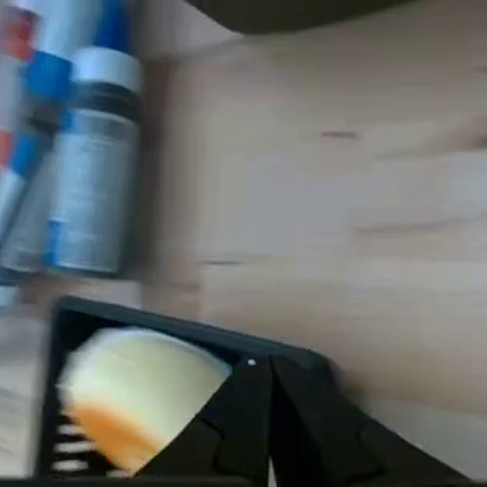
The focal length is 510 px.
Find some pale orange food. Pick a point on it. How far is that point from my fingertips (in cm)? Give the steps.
Where the fingertips would meet: at (270, 375), depth ~ 10.9 cm
Pale orange food: at (128, 392), depth ~ 13.7 cm
Forward = object depth - fingertip depth = 13.7 - 10.9 = 2.8 cm
Right of the fingertips ~ -3.5 cm
Down from the fingertips ~ 1.0 cm
Total distance = sqrt(forward**2 + right**2 + down**2) = sqrt(2.8**2 + (-3.5)**2 + 1.0**2) = 4.6 cm
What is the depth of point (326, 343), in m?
0.17
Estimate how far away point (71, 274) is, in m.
0.21
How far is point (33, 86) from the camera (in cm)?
23.1
